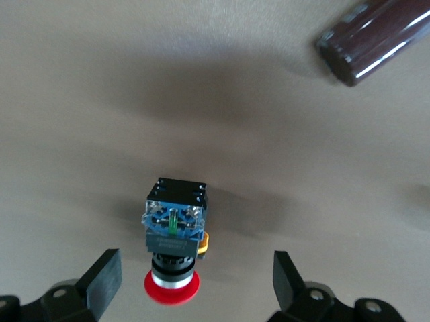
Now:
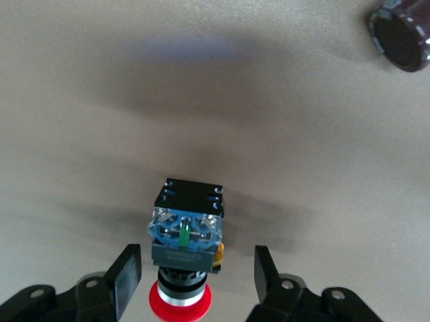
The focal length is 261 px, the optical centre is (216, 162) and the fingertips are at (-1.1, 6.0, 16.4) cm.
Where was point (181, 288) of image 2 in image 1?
[171, 272]
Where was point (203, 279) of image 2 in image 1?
[191, 264]
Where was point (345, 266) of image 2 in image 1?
[319, 254]
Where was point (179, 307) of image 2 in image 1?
[170, 290]
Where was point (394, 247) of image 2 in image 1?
[359, 236]
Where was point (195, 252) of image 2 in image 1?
[182, 239]
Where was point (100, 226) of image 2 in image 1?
[102, 213]
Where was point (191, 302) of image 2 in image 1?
[181, 285]
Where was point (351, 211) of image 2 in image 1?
[318, 204]
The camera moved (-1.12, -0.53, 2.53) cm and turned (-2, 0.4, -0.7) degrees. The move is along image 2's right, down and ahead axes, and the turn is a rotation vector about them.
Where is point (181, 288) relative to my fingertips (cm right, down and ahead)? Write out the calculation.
Match in image 1: (171, 272)
Lens distortion: small
Corrected for the turn = (171, 272) rotated by (2, -0.4, 0.7) degrees = (168, 261)
Shift in y = 261 - 288 = -27 px
Pixels from centre = 261 - 162 = 99 px
Depth = (focal length × move down - pixels from centre × move ahead) / shift = (261 × (-0.53) - 99 × 2.53) / (-27) = (-138.33 - 250.47) / (-27) = -388.8 / (-27) = 14.4 cm
Right of the camera ≈ -2.0 cm
Down from the camera ≈ 7.1 cm
From the fingertips = (right, down, depth) - fingertips = (-2.0, 7.1, 14.4) - (-1.1, 6.0, 16.4) = (-0.9, 1.1, -2.0) cm
Is that point where the fingertips would close? yes
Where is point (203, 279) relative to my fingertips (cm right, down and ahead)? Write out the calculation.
Match in image 1: (191, 264)
Lens distortion: small
Corrected for the turn = (191, 264) rotated by (2, -0.4, 0.7) degrees = (188, 253)
Shift in y = 253 - 279 = -26 px
Pixels from centre = 253 - 162 = 91 px
Depth = (focal length × move down - pixels from centre × move ahead) / shift = (261 × (-0.53) - 91 × 2.53) / (-26) = (-138.33 - 230.23) / (-26) = -368.56 / (-26) = 14.2 cm
Right of the camera = (x - centre x) × depth / focal length = (203 - 216) × 14.2 / 261 = -0.7 cm
Down from the camera = (y - centre y) × depth / focal length = (279 - 162) × 14.2 / 261 = 6.4 cm
From the fingertips = (right, down, depth) - fingertips = (-0.7, 6.4, 14.2) - (-1.1, 6.0, 16.4) = (0.4, 0.4, -2.2) cm
Is that point where the fingertips would close? yes
